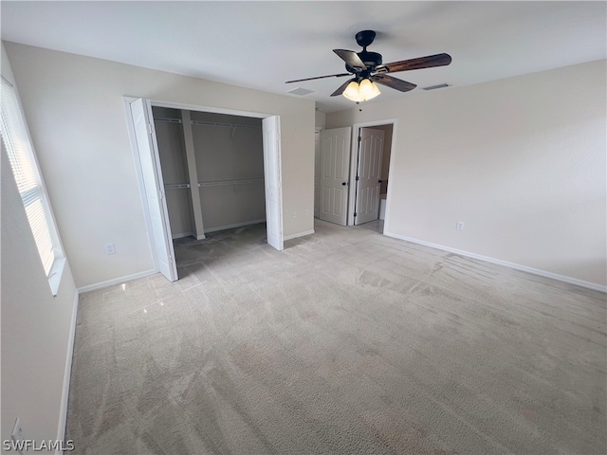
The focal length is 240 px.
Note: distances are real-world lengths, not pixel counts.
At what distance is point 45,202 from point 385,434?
338 cm

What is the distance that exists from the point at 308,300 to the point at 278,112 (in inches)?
116

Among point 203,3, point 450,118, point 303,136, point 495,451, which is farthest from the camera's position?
point 303,136

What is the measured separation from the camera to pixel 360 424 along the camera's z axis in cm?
139

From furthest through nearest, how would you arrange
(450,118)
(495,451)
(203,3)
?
(450,118) > (203,3) > (495,451)

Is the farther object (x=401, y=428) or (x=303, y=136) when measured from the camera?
(x=303, y=136)

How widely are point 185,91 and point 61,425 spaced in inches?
125

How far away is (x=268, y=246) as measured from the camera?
4.10m

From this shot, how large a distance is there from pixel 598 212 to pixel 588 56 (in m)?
1.61

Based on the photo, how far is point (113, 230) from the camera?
2752 millimetres

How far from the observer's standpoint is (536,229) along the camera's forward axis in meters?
3.02

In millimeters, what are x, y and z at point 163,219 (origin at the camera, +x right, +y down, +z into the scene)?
(-1627, -94, 2777)

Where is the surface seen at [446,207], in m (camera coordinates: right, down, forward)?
(2.25, -0.32, 3.76)

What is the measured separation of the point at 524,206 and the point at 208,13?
3.96 metres

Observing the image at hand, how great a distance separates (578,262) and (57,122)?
19.0 ft

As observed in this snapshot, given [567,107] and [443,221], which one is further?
[443,221]

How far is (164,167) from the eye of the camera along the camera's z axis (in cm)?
420

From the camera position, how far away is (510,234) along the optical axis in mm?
3223

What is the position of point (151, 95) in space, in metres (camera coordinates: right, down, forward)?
(-1.73, -1.50, 2.71)

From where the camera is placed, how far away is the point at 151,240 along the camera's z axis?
302 cm

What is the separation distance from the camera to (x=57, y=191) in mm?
2387

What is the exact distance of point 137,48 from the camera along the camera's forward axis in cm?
219

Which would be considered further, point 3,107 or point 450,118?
point 450,118
